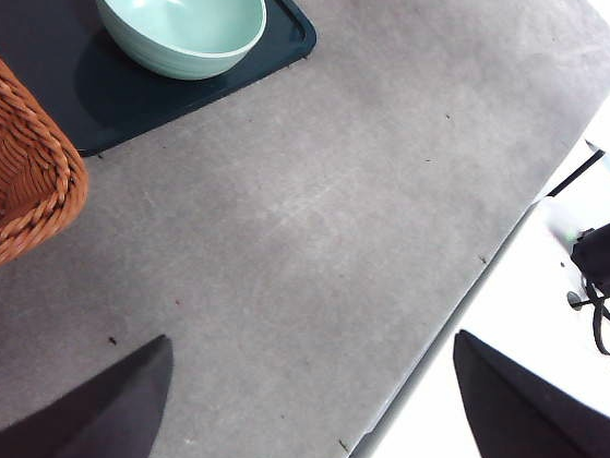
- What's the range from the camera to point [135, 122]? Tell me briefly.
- 34.9 cm, roughly.
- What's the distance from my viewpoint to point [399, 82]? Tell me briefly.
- Roughly 50.5 cm from the viewpoint.
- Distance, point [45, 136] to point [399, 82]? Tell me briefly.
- Roughly 35.4 cm.
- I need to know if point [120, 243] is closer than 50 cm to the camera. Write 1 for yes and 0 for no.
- 1
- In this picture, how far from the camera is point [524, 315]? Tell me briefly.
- Its depth is about 44.7 cm.
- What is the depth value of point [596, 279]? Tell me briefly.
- The camera is 49.7 cm from point [596, 279].
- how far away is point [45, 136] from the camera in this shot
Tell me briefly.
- 25.5 cm, roughly.
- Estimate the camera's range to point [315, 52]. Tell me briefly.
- The camera is 46.7 cm from point [315, 52].
